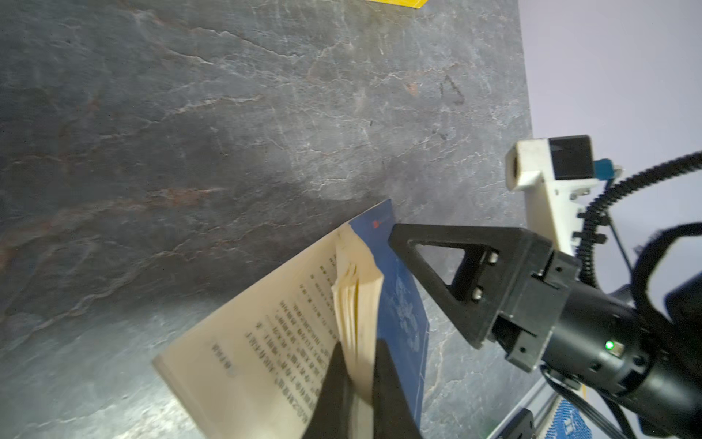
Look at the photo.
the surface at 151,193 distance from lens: 14.3 centimeters
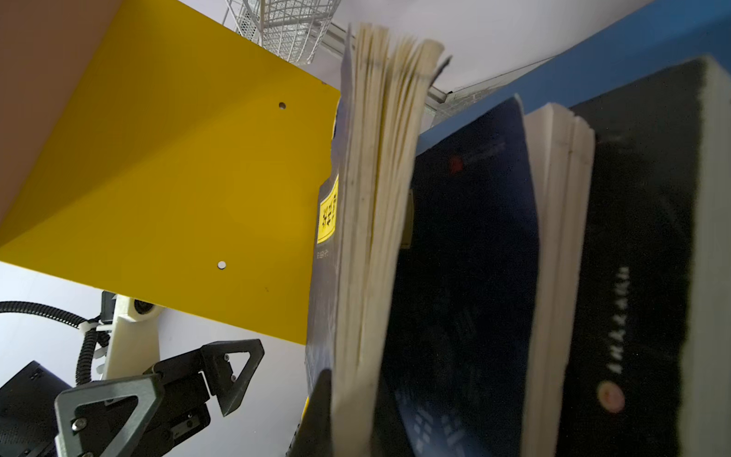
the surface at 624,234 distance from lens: 9.3 centimeters
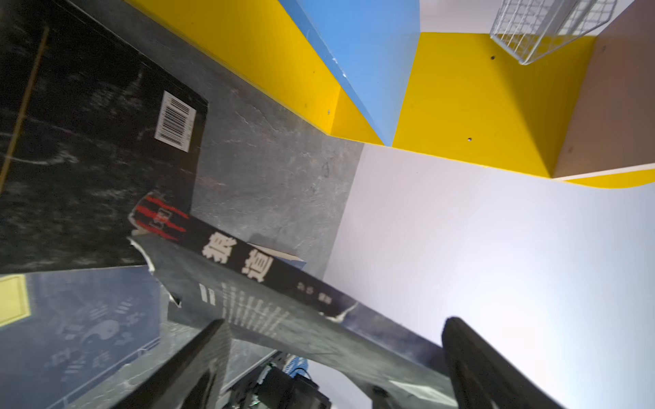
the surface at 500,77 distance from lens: 37.7 centimeters
